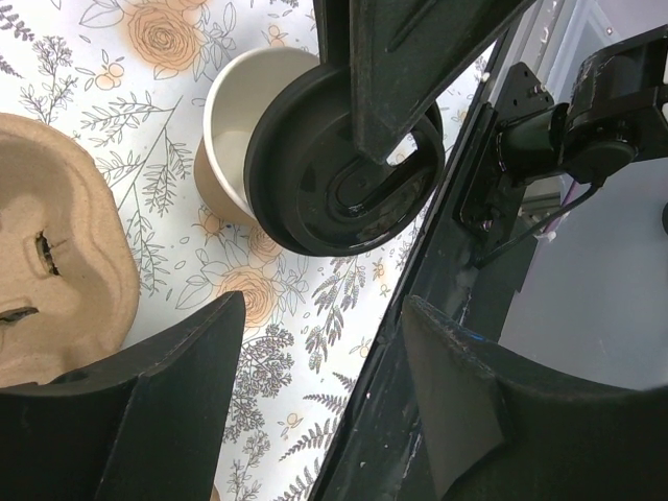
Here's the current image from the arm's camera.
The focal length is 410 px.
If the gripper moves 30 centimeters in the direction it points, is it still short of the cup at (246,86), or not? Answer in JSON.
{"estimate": false}

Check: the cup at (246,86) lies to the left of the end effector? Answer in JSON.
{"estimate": true}

